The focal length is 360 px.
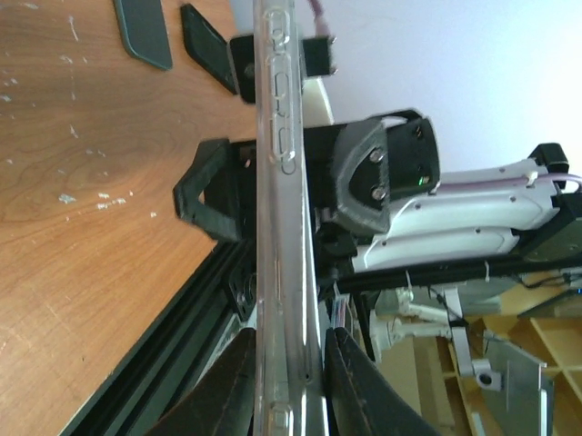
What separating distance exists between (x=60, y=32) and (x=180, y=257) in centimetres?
21.9

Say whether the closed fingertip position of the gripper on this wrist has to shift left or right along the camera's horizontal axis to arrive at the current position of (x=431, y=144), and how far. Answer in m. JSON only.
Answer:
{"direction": "right", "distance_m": 0.109}

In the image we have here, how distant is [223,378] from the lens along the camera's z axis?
2.55 inches

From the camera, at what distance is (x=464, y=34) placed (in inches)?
24.63

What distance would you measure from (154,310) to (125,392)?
0.230 ft

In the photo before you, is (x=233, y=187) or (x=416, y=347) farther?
(x=416, y=347)

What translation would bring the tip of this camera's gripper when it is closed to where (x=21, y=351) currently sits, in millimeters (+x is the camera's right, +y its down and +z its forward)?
(-157, 43, 110)

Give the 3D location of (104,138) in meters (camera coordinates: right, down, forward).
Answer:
(-0.154, -0.068, 0.296)

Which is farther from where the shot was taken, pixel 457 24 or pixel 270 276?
pixel 457 24

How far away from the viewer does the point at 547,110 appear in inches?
25.52

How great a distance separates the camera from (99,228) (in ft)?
0.906

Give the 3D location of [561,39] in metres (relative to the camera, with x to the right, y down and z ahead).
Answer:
(0.465, -0.306, 0.600)

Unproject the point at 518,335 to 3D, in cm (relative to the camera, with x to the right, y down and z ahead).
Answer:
(238.6, 120.7, 363.9)

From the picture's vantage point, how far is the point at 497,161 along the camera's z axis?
703 millimetres

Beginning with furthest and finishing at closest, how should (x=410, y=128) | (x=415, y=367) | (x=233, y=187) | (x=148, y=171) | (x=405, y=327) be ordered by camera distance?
(x=415, y=367) > (x=405, y=327) > (x=148, y=171) > (x=410, y=128) > (x=233, y=187)

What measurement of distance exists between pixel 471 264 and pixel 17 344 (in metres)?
0.743

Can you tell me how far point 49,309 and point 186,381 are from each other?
16.2 cm

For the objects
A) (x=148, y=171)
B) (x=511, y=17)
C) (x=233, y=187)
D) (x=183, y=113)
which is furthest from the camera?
(x=511, y=17)

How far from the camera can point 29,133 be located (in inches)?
9.18

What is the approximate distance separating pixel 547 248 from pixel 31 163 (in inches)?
18.57

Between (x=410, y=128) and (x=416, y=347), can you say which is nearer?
(x=410, y=128)

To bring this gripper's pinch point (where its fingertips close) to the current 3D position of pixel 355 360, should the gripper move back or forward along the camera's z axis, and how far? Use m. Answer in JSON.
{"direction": "back", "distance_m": 0.024}

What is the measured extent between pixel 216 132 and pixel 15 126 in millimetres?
294

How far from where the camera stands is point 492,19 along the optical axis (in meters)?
0.608

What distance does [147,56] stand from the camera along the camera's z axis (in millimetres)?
364

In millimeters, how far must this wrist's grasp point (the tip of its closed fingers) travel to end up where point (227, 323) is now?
357

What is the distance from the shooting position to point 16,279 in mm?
210
